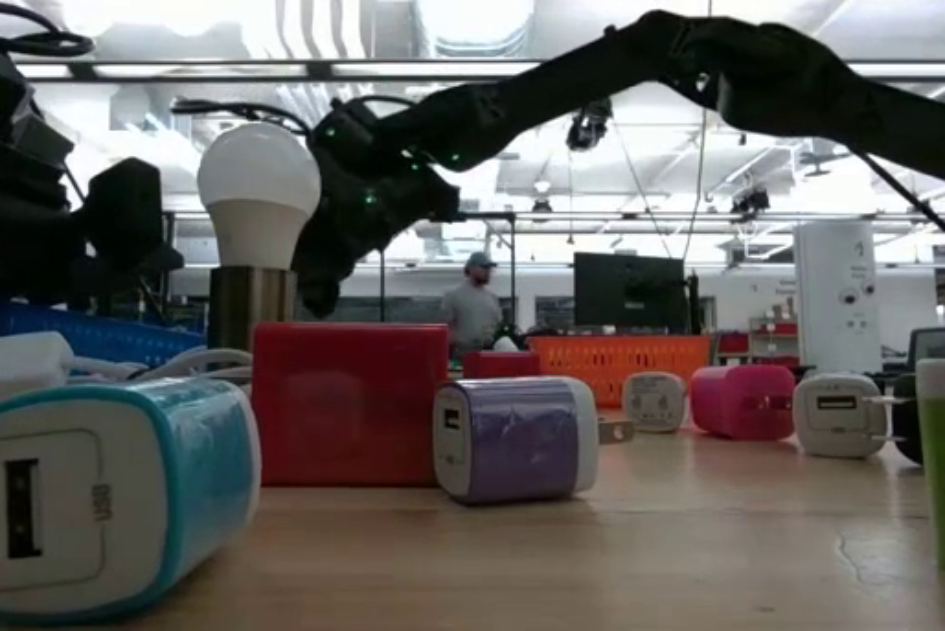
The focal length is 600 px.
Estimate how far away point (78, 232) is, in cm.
39.3
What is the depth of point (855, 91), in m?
0.424
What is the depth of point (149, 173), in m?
0.386
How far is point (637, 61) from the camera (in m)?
0.478
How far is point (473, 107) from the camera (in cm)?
50.9
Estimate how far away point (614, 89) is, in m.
0.510
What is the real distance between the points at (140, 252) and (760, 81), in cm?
44.1
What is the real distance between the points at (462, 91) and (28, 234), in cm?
33.6
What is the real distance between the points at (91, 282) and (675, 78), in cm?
50.0
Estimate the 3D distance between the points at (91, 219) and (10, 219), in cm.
4.3
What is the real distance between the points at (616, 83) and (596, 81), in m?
0.023
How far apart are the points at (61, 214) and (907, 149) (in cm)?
58.0
